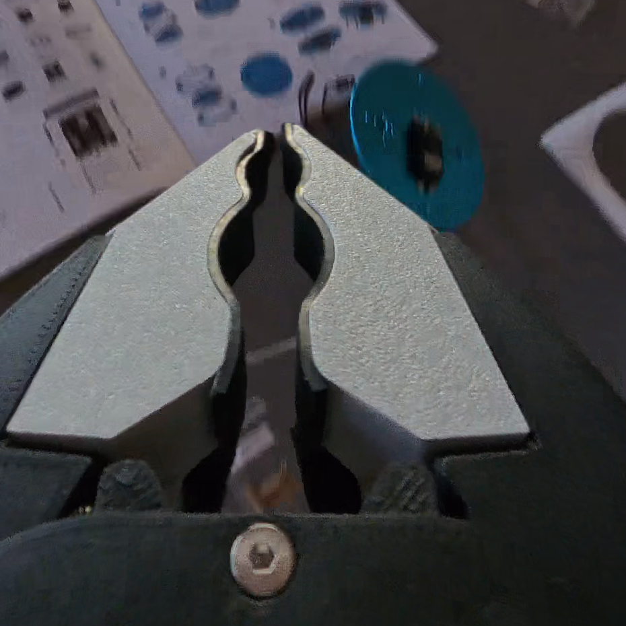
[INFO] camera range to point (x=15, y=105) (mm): 342
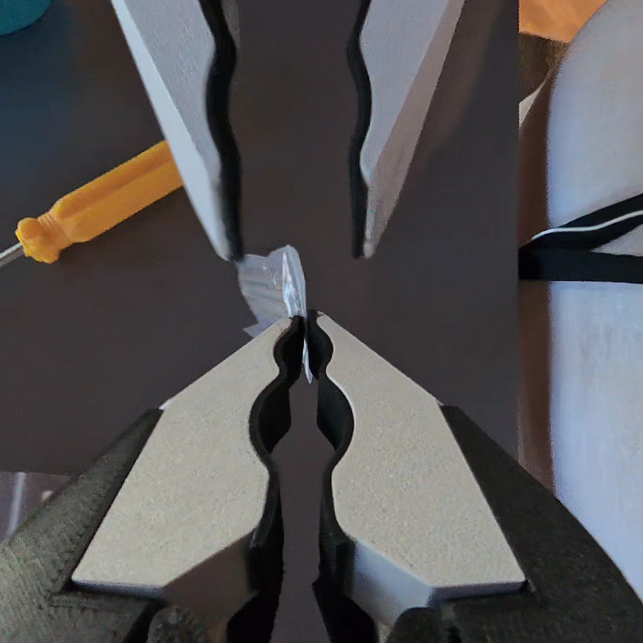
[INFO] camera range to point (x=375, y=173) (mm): 118
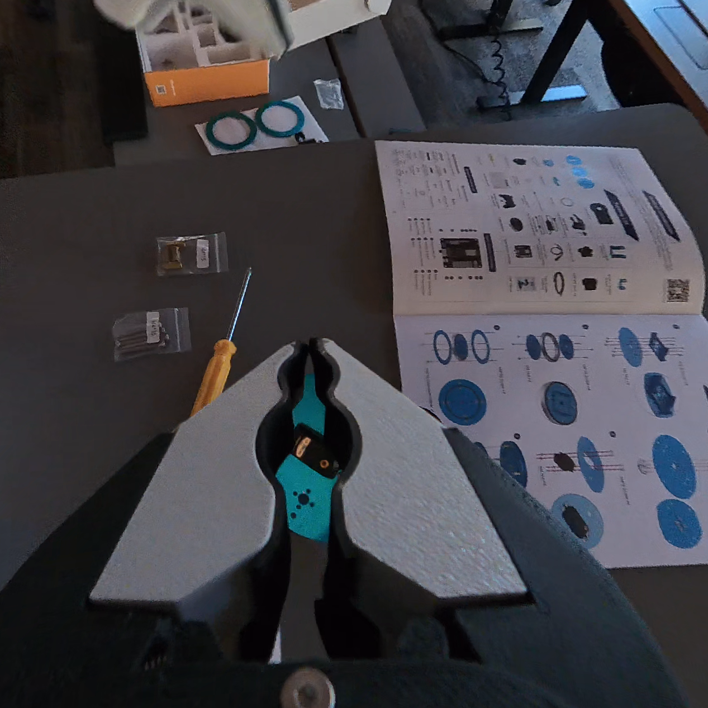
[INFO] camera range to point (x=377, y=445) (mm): 92
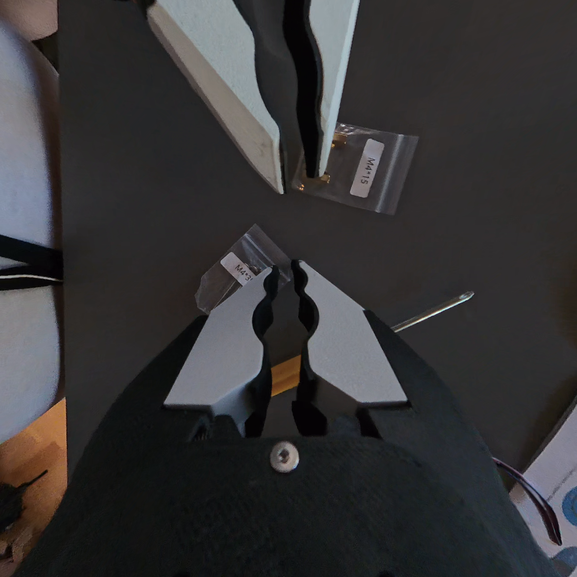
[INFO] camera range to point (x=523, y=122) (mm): 125
